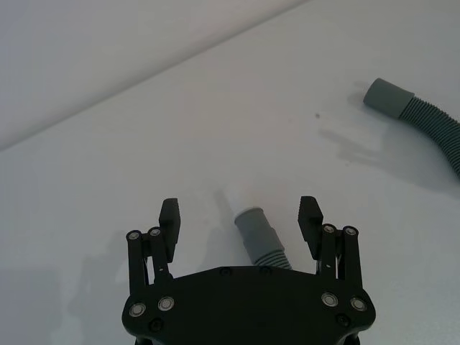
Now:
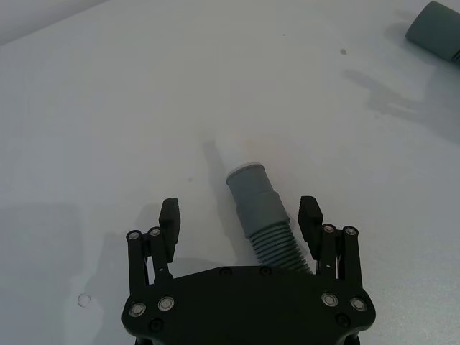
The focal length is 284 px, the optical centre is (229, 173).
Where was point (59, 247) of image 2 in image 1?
[103, 283]
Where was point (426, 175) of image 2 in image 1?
[388, 208]
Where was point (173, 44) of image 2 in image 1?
[184, 117]
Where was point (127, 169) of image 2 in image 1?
[154, 218]
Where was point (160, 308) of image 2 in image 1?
on the gripper
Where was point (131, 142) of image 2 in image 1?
[155, 196]
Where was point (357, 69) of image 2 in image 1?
[328, 128]
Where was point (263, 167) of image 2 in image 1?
[262, 210]
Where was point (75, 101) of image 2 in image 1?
[109, 166]
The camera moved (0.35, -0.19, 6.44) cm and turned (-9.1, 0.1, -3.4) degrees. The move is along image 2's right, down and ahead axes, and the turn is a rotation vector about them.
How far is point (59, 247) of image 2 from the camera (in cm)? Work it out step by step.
Match in image 1: (103, 283)
Lens distortion: small
With the camera's turn undone = (103, 283) rotated by (9.1, -0.1, 3.4) degrees = (103, 227)
Disparity in x = 103 − 59 = 44 px
Pixels from centre = 103 − 229 = -126 px
Depth = (focal length × move right − pixels from centre × move ahead) / disparity = (284 × 0.35 − (-126) × 6.44) / 44 = (99.4 − (-811.44)) / 44 = 910.84 / 44 = 20.7 cm
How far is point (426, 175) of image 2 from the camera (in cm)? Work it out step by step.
Match in image 1: (388, 208)
Lens distortion: small
With the camera's turn undone = (388, 208) rotated by (9.1, -0.1, 3.4) degrees = (385, 172)
Disparity in x = 385 − 426 = -41 px
Pixels from centre = 385 − 229 = 156 px
Depth = (focal length × move right − pixels from centre × move ahead) / disparity = (284 × 0.35 − 156 × 6.44) / (-41) = (99.4 − 1004.64) / (-41) = -905.24 / (-41) = 22.1 cm
